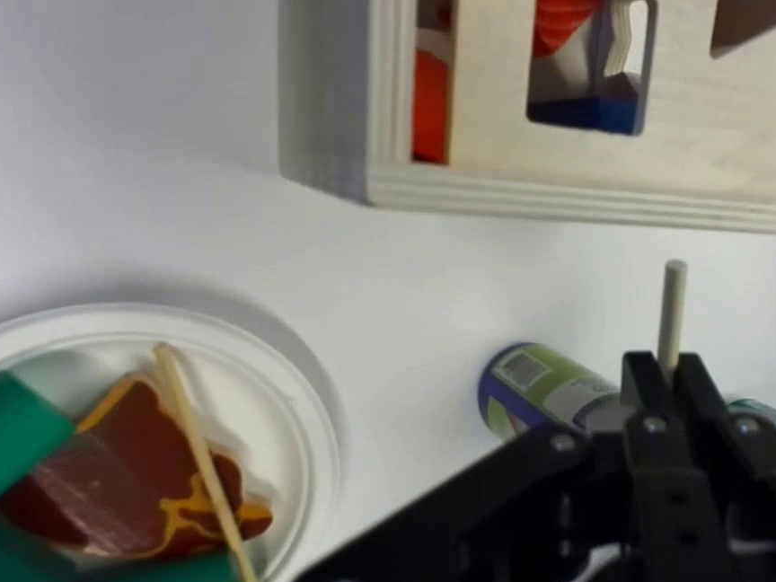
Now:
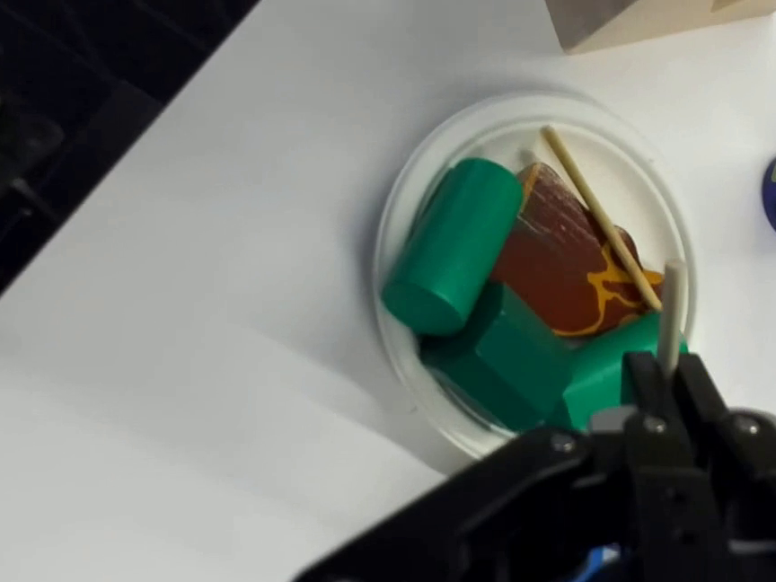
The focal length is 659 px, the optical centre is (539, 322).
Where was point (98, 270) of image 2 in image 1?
out of view
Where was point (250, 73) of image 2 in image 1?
out of view
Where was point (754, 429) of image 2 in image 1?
on the gripper
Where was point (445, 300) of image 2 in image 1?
out of view
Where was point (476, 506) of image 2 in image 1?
on the gripper
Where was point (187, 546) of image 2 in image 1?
out of view
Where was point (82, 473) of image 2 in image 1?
out of view
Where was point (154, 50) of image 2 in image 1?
out of view
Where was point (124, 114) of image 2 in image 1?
out of view
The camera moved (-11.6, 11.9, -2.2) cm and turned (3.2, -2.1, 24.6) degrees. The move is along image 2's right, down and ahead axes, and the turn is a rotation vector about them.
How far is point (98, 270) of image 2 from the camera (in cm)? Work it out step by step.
In image 1: out of view, so can't triangulate
Estimated depth ~ 20.5 cm
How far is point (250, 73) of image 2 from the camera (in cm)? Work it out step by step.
In image 1: out of view, so can't triangulate
Estimated depth ~ 22.8 cm
